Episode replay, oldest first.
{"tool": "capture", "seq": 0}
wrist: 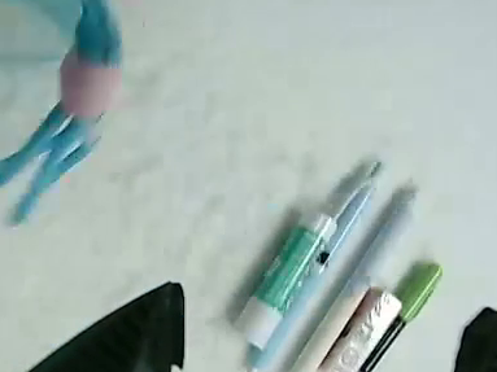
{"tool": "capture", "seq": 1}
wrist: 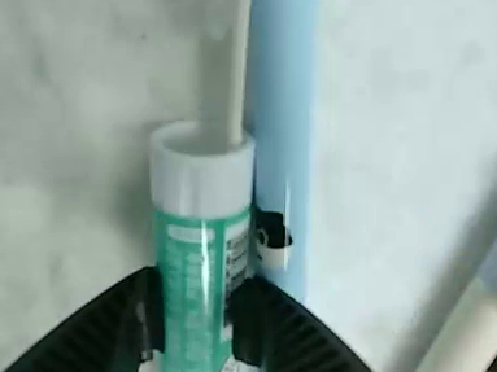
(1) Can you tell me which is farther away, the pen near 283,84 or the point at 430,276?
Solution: the point at 430,276
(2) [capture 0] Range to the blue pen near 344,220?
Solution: about 14.0 inches
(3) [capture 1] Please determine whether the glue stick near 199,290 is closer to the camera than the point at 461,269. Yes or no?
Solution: yes
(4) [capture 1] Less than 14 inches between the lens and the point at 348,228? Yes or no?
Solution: yes
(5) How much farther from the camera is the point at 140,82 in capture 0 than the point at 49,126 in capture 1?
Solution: 7.6 inches
